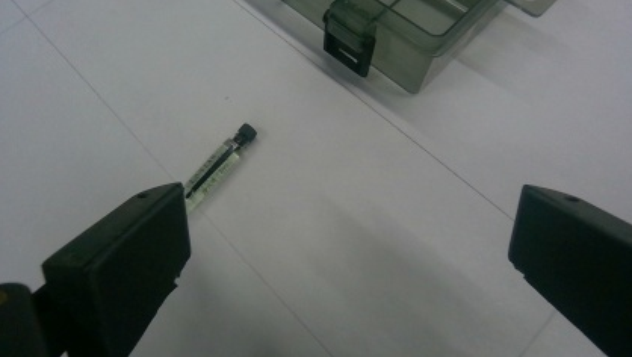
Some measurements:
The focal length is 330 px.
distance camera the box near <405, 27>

13 cm.

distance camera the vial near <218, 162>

15 cm.

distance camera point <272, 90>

17 cm.

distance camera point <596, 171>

15 cm.

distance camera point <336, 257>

14 cm.

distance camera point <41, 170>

16 cm.

